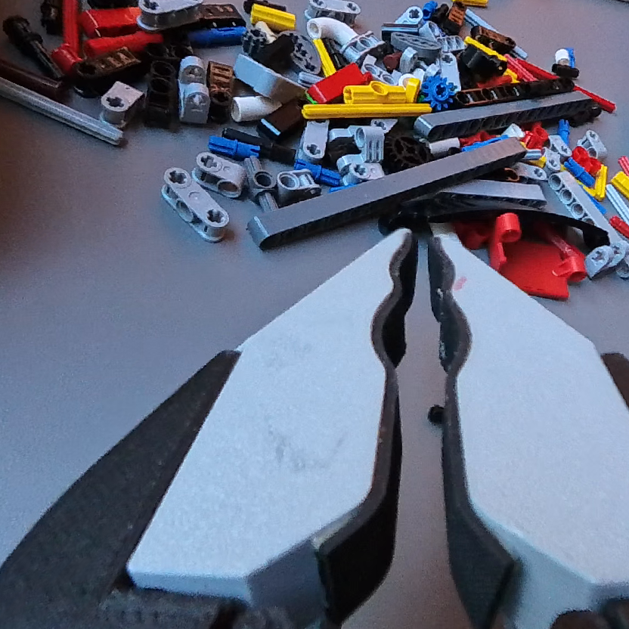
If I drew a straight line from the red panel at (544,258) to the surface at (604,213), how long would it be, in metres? 0.051 metres.
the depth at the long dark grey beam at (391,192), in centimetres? 20.3 centimetres.
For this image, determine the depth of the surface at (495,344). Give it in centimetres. 9.3 centimetres.
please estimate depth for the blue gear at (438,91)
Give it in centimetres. 23.9 centimetres.
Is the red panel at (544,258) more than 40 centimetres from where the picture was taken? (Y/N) N.
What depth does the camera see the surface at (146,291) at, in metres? 0.173 metres.
